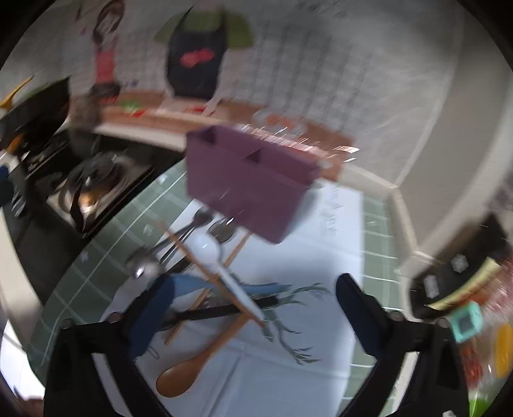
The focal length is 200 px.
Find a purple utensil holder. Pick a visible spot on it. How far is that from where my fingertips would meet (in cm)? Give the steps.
Where the fingertips would meet: at (257, 272), depth ~ 12.9 cm
Purple utensil holder: at (252, 180), depth ~ 23.8 cm
Forward = object depth - fingertip depth = 23.8 - 12.9 = 10.9 cm
Right of the fingertips ~ -0.6 cm
Down from the fingertips ~ -8.3 cm
Total distance = sqrt(forward**2 + right**2 + down**2) = sqrt(10.9**2 + (-0.6)**2 + (-8.3)**2) = 13.7 cm
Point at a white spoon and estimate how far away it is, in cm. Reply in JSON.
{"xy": [204, 246], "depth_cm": 26.5}
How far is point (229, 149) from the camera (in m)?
0.308
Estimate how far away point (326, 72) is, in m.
0.285
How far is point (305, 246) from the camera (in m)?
0.297
